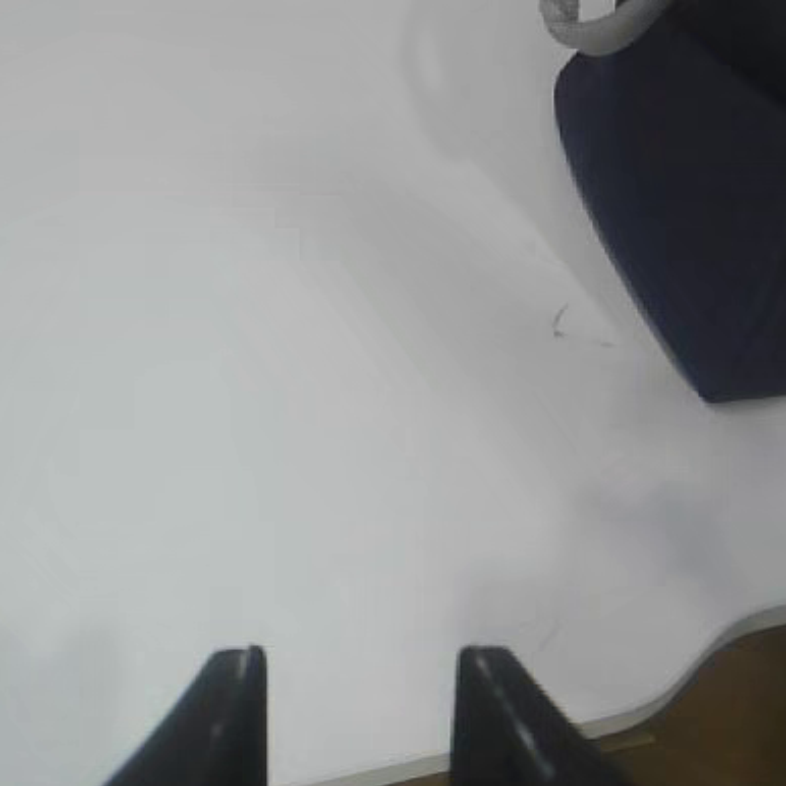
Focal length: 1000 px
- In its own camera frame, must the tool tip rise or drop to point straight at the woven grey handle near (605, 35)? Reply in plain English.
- Needs to go up.
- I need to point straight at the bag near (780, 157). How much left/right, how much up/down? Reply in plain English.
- I'd say 139 mm right and 46 mm up.
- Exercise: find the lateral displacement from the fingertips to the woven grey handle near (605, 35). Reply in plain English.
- Maybe 95 mm right.
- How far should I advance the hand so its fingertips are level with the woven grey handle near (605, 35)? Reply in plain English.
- Still 309 mm.
